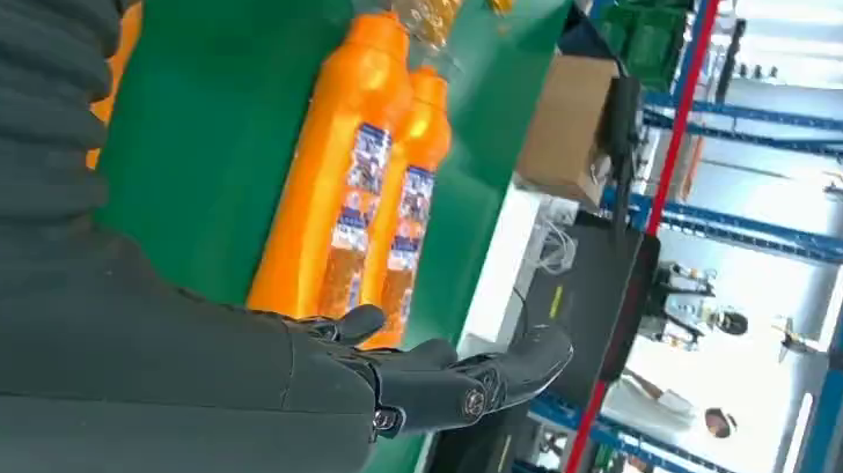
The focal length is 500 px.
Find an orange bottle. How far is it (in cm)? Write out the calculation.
Location: (308, 274)
Edge pixels: (297, 152), (383, 179)
Size in pixels = sqrt((383 - 297)^2 + (179 - 152)^2) = 90 px
True size: about 6.9 cm
Depth = focal length * true size / size in pixels = 500 * 6.9 / 90 = 38.3 cm
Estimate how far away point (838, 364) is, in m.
3.23
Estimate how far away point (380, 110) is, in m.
0.39
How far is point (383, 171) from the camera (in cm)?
41.2
